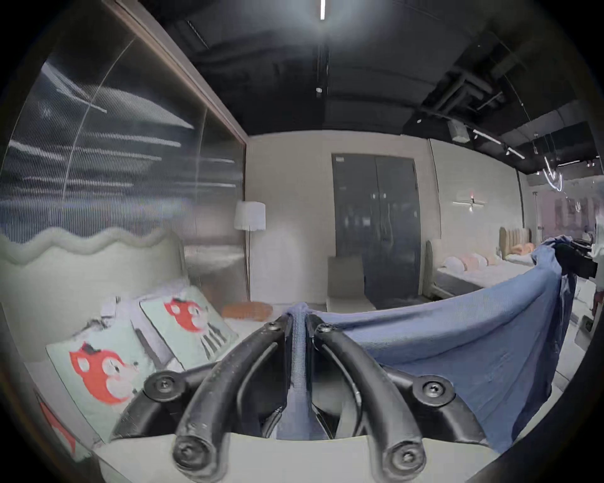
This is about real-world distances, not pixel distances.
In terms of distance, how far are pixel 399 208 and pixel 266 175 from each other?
214.8cm

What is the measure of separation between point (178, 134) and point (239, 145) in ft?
4.67

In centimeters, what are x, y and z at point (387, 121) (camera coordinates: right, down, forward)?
(130.6, -184.0, 214.0)

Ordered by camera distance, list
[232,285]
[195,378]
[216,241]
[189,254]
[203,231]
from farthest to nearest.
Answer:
1. [232,285]
2. [216,241]
3. [203,231]
4. [189,254]
5. [195,378]

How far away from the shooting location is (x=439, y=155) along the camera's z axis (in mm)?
2407

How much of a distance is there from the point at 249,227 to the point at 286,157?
1.37 metres

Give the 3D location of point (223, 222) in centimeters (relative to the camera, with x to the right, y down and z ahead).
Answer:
(-95.1, -23.0, 202.8)

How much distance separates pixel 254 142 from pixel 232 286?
7.443ft

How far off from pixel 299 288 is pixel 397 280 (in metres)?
1.59

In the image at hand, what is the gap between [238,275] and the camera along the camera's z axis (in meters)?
2.33

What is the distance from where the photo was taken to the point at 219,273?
6.165 ft

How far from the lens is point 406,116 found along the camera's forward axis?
1.92m

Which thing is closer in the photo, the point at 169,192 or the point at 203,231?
the point at 169,192

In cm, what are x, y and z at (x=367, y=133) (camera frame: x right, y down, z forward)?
(107.9, -178.7, 249.7)

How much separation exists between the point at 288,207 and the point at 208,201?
3.977 ft

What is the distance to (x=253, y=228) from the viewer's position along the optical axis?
1.98 metres

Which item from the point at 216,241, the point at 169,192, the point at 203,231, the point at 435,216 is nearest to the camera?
the point at 169,192

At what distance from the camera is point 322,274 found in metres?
2.62

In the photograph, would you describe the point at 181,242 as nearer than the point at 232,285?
Yes

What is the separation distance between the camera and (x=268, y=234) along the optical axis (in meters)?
2.62

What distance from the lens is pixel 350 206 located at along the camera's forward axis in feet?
8.47

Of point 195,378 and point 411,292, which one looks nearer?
point 195,378

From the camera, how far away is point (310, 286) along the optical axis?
2627mm
